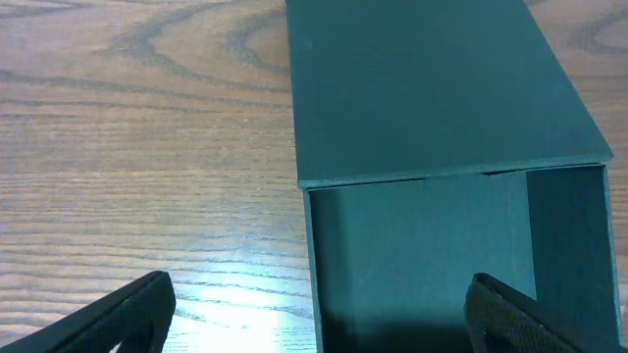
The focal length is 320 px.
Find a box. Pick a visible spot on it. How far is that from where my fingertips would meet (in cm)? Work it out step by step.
Where the fingertips would meet: pixel (312, 289), depth ≈ 9.5 cm
Box: pixel (454, 151), depth ≈ 20.3 cm
Forward = object depth - fingertip depth = 20.3 - 9.5 = 10.8 cm
Right of the fingertips ≈ 8.9 cm
Down from the fingertips ≈ -5.0 cm
Straight-line distance = sqrt(forward^2 + right^2 + down^2) = sqrt(10.8^2 + 8.9^2 + (-5.0)^2) = 14.9 cm
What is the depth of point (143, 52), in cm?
27.8
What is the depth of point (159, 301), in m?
0.091
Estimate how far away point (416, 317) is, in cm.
27.7
